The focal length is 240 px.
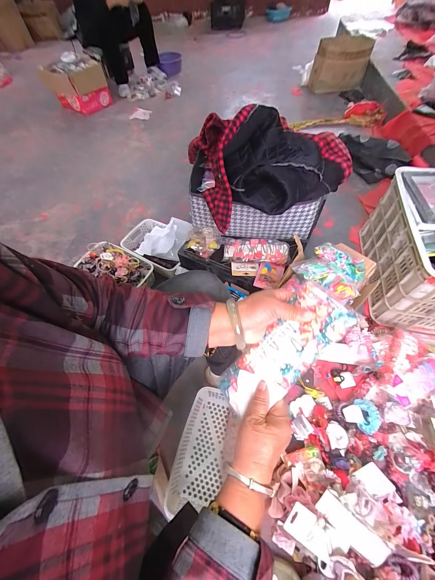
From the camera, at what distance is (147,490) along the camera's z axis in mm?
251

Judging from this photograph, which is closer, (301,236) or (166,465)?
(166,465)

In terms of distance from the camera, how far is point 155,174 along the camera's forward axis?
56.92 inches

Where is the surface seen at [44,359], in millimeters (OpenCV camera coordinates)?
(-154, 61, 209)

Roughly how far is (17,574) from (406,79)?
2472mm

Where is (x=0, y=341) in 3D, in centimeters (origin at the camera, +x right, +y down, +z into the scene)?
(-16.5, 3.9, 17.9)

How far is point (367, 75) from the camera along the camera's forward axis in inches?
69.81

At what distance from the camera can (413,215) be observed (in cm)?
71.7

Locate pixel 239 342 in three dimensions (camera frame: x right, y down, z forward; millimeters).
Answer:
(32, 76, 341)

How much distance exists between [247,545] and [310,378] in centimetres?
61.6

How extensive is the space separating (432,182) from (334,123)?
108.2 centimetres

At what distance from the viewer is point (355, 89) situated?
1733mm

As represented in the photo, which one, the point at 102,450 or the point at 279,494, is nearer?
the point at 102,450

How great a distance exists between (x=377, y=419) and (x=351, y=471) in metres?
0.159

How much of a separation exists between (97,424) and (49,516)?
66 mm

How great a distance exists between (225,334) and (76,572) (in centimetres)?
24.4

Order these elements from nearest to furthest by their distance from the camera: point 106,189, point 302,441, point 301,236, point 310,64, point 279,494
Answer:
1. point 279,494
2. point 302,441
3. point 301,236
4. point 106,189
5. point 310,64

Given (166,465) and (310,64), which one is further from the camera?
(310,64)

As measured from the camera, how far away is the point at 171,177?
1.465m

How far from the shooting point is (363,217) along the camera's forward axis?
120.7 centimetres

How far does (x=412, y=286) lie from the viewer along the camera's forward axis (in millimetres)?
677

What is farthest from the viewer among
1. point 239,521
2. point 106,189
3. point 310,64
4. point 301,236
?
point 310,64

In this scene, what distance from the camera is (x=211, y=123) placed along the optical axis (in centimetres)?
74.0
